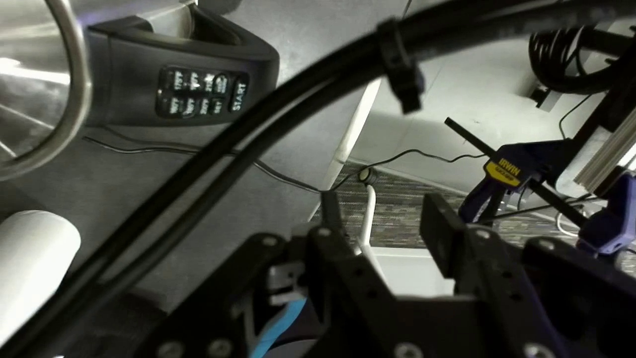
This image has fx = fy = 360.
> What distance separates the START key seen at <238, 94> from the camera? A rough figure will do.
195 mm.
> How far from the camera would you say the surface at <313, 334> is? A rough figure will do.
1231 mm.
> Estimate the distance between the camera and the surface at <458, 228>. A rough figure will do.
133 mm.
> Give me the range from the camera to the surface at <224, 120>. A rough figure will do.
200 mm.
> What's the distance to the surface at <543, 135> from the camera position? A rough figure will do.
1665 mm.
